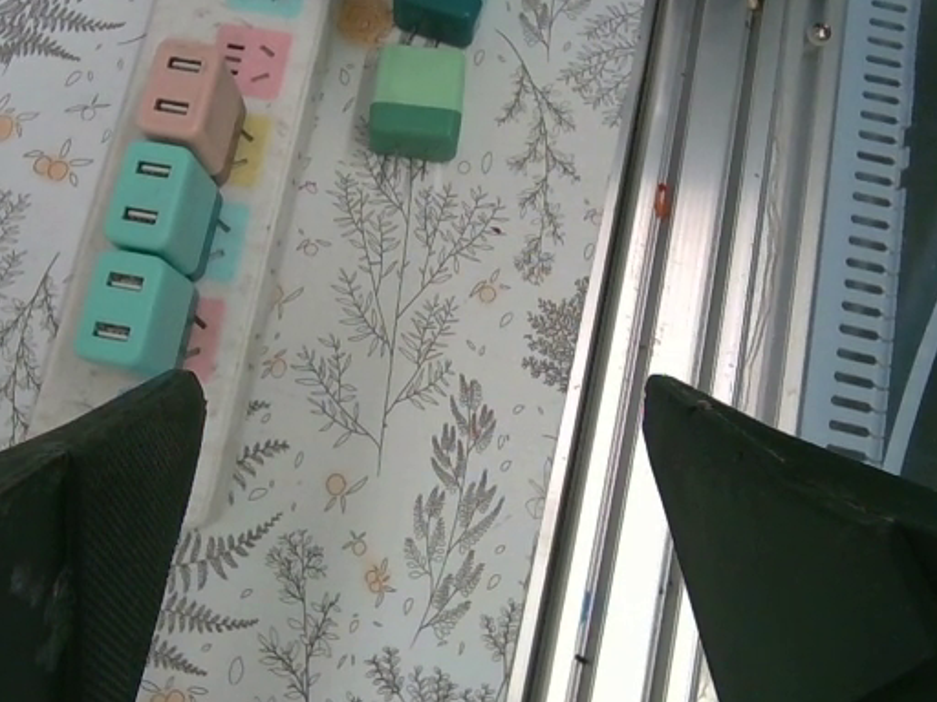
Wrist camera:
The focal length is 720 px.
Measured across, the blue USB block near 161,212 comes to 4.1cm.
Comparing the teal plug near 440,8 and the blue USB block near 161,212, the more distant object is the teal plug.
